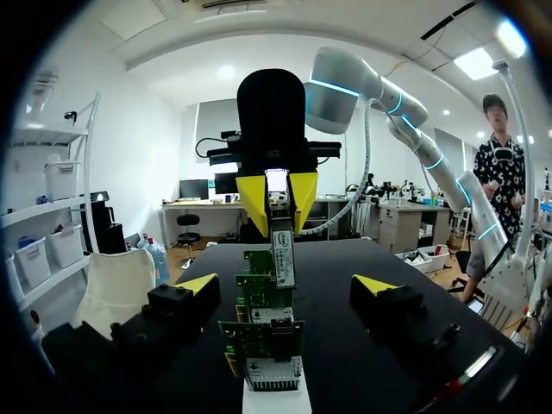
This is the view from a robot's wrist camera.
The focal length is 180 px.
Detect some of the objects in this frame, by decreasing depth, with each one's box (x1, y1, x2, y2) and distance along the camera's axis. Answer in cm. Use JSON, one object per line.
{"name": "computer monitor", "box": [179, 179, 209, 199], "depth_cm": 290.4}
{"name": "computer monitor", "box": [215, 172, 239, 194], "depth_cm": 266.7}
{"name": "black stool", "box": [176, 214, 201, 270], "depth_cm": 190.3}
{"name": "grey cabinet", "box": [377, 203, 450, 254], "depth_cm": 168.2}
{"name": "plastic water bottle", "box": [145, 237, 169, 285], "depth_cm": 151.6}
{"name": "white storage bin", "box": [395, 252, 432, 273], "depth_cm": 146.8}
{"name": "green circuit board", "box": [219, 321, 304, 361], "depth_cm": 11.4}

